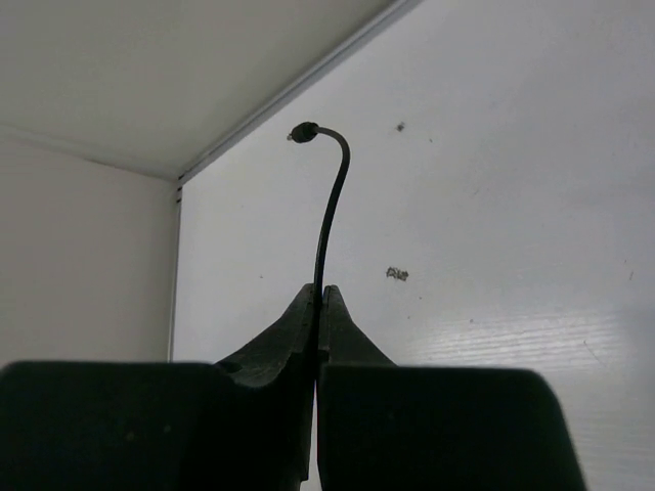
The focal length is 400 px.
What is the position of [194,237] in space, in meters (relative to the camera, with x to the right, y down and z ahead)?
(-0.279, -0.009, 0.790)

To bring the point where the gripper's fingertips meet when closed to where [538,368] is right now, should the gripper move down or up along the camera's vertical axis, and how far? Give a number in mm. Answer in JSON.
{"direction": "down", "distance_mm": 80}

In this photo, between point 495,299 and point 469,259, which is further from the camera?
point 469,259

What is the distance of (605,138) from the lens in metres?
0.31

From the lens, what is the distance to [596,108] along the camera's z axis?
0.32 meters

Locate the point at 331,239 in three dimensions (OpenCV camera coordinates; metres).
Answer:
(-0.007, -0.003, 0.509)

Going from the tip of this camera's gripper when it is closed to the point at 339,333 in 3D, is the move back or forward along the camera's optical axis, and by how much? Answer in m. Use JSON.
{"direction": "back", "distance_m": 0.054}

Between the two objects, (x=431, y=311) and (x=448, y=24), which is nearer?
(x=431, y=311)

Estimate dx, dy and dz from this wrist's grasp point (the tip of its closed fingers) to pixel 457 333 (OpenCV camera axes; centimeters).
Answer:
(11.7, 6.4, 21.6)

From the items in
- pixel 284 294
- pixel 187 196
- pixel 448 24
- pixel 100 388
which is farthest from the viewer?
pixel 187 196

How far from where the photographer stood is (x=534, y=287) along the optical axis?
1.066ft

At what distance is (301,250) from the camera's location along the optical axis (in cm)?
54.6

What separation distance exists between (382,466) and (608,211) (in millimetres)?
337

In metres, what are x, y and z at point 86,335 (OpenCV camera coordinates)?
(-0.473, 0.175, 0.753)

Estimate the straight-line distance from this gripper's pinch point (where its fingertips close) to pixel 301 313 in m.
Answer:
0.04

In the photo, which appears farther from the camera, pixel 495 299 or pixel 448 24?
pixel 448 24

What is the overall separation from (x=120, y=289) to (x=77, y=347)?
129mm

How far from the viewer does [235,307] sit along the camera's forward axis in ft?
2.09

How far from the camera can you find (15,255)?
0.70m

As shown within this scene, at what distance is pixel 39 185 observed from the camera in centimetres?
75.3

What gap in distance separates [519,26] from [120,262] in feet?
2.63

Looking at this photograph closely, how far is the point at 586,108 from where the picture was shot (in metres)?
0.32

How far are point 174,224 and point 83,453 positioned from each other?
96.5 centimetres

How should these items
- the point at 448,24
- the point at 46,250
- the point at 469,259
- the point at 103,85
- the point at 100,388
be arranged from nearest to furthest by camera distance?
1. the point at 100,388
2. the point at 469,259
3. the point at 448,24
4. the point at 103,85
5. the point at 46,250

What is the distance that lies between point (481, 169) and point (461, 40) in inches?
5.90

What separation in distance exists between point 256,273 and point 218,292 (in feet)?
0.38

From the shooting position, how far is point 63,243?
760mm
